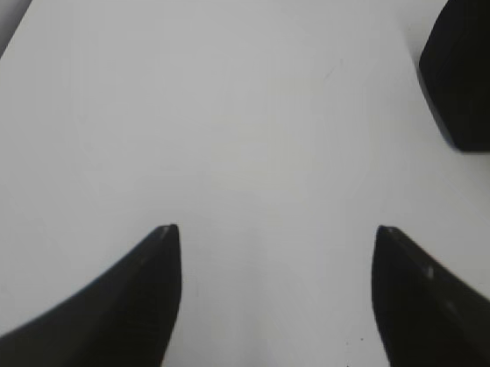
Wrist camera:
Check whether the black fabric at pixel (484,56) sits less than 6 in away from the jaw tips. no
